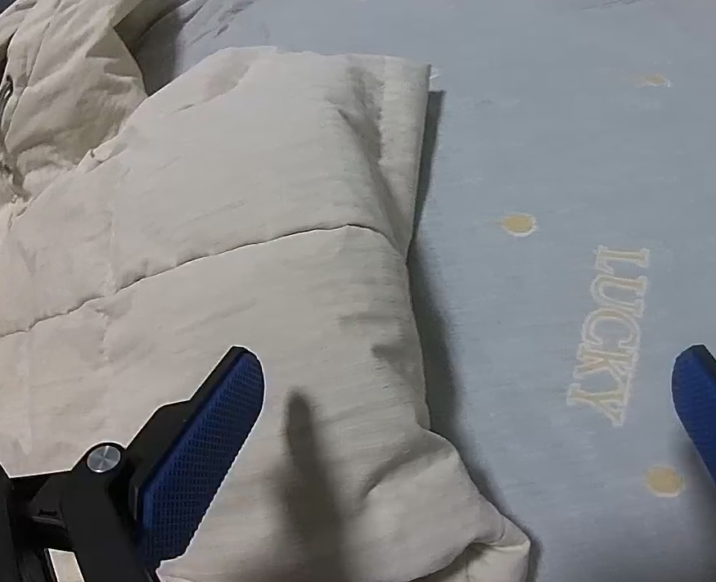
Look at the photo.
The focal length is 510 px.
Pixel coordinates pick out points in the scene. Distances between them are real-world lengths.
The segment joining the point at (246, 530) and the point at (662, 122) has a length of twenty-four centimetres.
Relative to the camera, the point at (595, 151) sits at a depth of twenty-one centimetres.
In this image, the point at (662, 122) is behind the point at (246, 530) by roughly seven centimetres.
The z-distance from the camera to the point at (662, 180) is nineteen centimetres.
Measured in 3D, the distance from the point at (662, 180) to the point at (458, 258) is ten centimetres.
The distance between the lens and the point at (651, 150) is twenty centimetres.
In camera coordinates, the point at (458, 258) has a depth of twenty-one centimetres.
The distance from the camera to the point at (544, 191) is twenty-one centimetres.
